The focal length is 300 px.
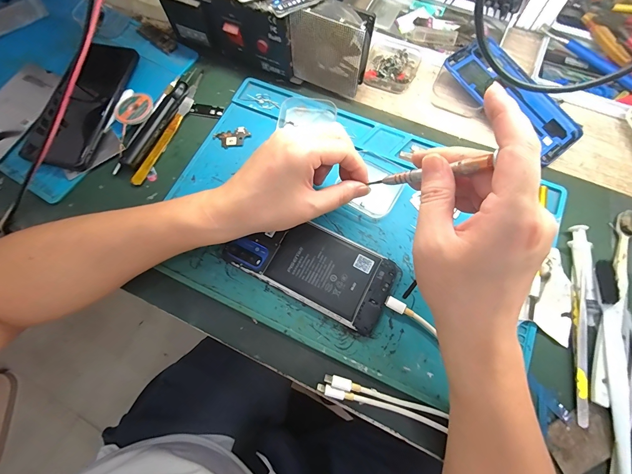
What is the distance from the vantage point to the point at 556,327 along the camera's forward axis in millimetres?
264

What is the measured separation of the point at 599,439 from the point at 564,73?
15.22 inches

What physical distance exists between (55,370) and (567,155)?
141.8cm

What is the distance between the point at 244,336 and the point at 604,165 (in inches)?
16.42

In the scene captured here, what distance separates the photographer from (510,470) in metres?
0.176

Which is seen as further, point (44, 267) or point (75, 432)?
point (75, 432)

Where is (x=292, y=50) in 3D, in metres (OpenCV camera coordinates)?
(-0.025, -0.204, 0.326)

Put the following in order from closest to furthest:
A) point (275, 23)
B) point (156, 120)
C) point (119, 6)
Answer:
point (275, 23) < point (156, 120) < point (119, 6)

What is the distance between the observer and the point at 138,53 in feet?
1.212

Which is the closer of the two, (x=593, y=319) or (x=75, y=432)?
(x=593, y=319)

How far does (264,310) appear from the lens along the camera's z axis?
277 millimetres

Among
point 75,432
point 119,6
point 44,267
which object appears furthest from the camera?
point 75,432

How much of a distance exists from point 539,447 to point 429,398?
7.8 cm

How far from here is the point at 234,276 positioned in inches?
11.36

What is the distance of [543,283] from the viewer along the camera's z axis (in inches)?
10.56

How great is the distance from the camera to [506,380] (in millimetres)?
177

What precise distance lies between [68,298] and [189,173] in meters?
0.159

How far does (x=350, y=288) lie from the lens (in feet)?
0.893

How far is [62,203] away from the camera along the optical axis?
0.319m

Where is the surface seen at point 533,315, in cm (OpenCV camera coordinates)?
(19.1, 6.9, 26.1)

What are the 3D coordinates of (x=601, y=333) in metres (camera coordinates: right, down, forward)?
(0.247, 0.083, 0.256)

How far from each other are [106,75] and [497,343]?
50.4cm

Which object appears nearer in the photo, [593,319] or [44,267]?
[44,267]
